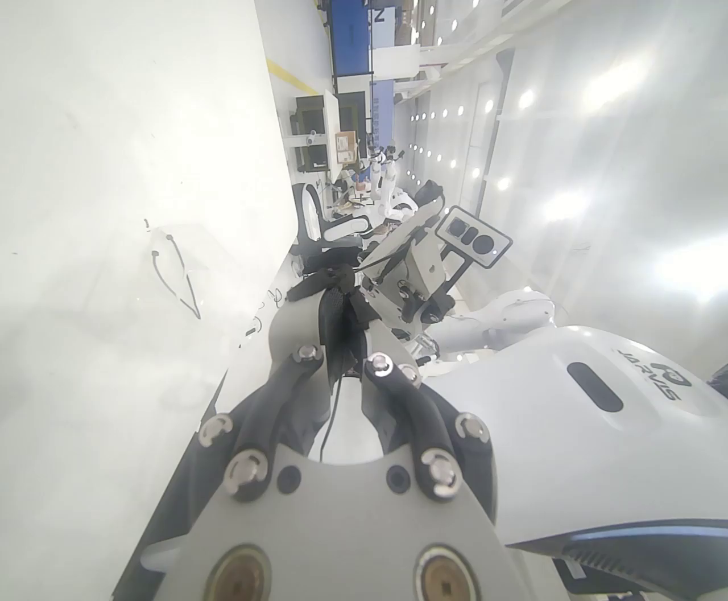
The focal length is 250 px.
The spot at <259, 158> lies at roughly 493 millimetres from the camera.
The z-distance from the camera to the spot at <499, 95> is 4681 millimetres.
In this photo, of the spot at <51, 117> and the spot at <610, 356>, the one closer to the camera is the spot at <51, 117>.
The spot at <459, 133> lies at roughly 5661 millimetres from the camera.
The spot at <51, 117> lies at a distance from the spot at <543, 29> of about 6323 millimetres.
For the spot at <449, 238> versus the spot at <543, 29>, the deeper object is the spot at <543, 29>.
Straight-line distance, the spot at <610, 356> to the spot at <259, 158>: 635 millimetres.
